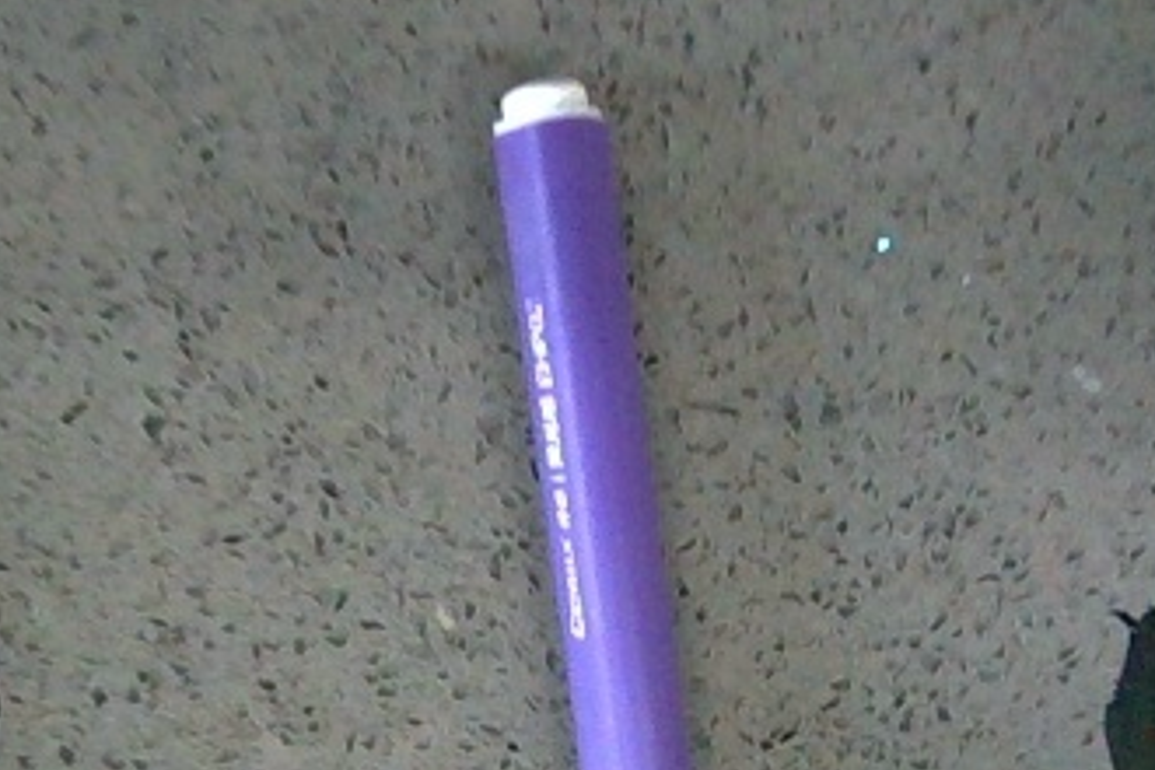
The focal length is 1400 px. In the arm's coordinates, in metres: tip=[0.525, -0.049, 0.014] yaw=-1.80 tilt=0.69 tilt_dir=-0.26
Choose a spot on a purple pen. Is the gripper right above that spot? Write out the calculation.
Purple pen: at (551, 141)
Spot straight below the gripper: (449, 641)
Offset right in the picture ~ 0.010 m
Offset up in the picture ~ 0.066 m
Picture right, in the arm's axes = (cos(yaw), sin(yaw)) = (cos(-1.80), sin(-1.80)) = (-0.227, -0.974)
Picture up, in the arm's axes = (-sin(yaw), cos(yaw)) = (0.974, -0.227)
Move = offset right * picture right + offset up * picture up = 0.010 * (-0.227, -0.974) + 0.066 * (0.974, -0.227) = (0.062, -0.025) m
Target = tip + move = (0.525, -0.049) + (0.062, -0.025) = (0.587, -0.074) m
Length of the move = sqrt(0.062**2 + (-0.025)**2) = 0.067 m
Lined up (within 0.02 m)? 0.067 >= 0.02, so no
